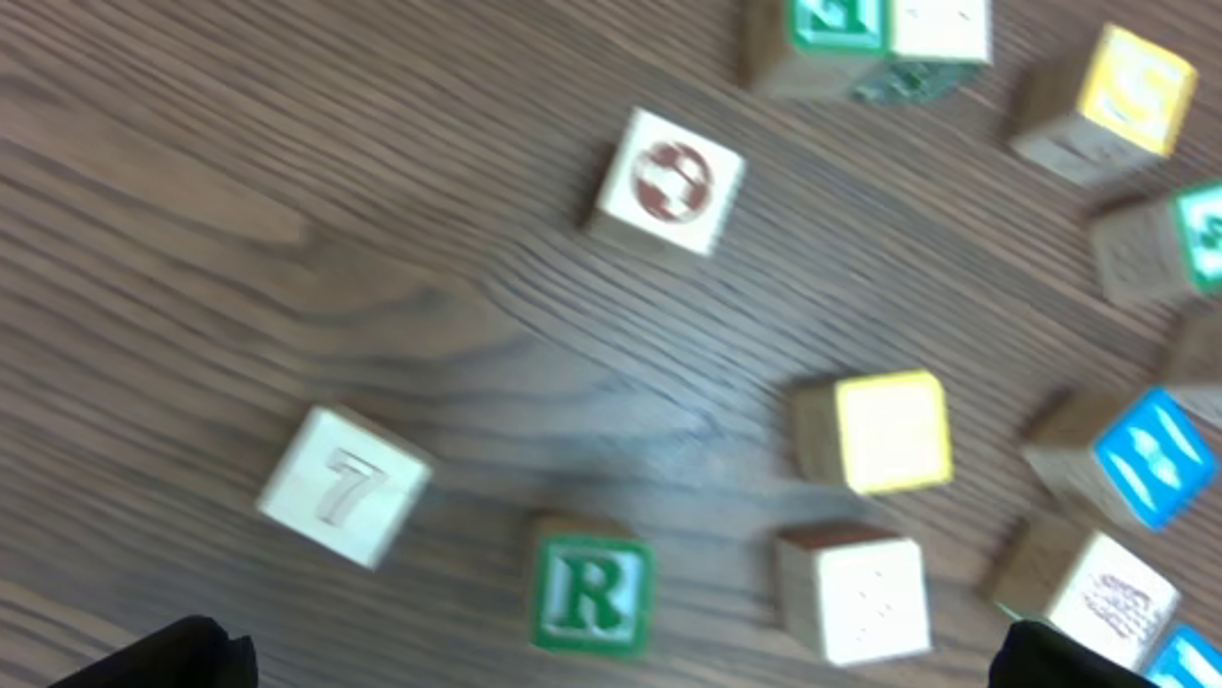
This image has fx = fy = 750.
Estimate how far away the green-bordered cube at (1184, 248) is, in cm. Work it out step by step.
True span ≈ 3.0 cm
Edge pixels: (1171, 197), (1196, 296)
Apparent span = √((1196 − 1171)² + (296 − 197)²) = 102 px
Distance from the camera = focal length × true span ÷ apparent span = 750 × 3.0 ÷ 102 = 22.1 cm
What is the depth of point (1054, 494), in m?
0.241
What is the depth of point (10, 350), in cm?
19.6
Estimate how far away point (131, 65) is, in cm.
20.2
